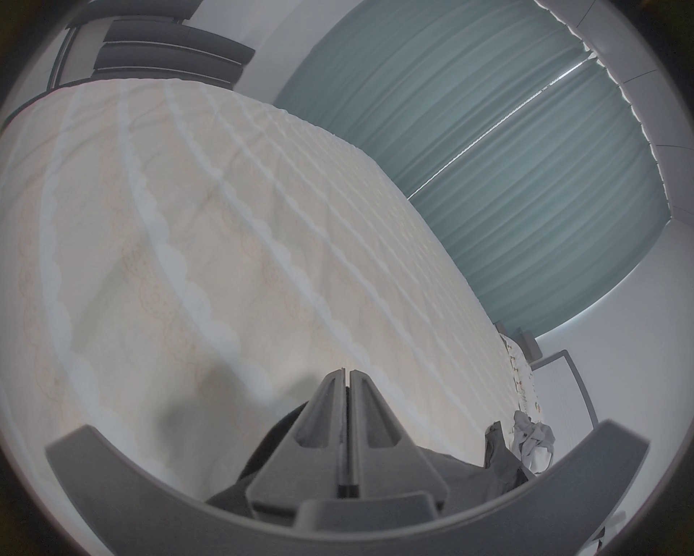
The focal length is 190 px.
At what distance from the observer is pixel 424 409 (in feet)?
0.589

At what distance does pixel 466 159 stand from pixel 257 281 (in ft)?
5.091

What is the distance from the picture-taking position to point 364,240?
29.3 centimetres

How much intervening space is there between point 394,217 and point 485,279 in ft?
4.145

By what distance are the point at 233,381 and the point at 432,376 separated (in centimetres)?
24.1

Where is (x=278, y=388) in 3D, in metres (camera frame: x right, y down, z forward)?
(-0.042, 0.068, 0.102)

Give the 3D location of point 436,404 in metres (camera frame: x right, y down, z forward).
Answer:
(0.116, 0.163, 0.199)

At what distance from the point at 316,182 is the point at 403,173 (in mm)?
1262

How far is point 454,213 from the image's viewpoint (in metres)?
1.232

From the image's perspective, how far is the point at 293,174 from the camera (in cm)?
25.3

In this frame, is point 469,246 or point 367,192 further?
point 469,246

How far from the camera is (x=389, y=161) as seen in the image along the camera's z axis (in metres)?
1.280

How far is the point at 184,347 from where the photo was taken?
0.255 ft

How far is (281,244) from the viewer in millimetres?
166

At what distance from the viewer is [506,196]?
1.022 metres

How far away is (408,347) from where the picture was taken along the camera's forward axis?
22.1 cm

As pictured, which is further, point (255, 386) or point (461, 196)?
point (461, 196)

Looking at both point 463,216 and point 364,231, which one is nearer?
point 364,231

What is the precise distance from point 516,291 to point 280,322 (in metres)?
1.827

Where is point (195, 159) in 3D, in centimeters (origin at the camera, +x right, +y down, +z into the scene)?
(-15.4, -12.0, 13.8)

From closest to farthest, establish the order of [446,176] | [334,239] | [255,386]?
[255,386] < [334,239] < [446,176]

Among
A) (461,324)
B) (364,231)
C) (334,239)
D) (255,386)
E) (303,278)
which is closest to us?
(255,386)

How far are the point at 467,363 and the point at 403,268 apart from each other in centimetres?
26.0
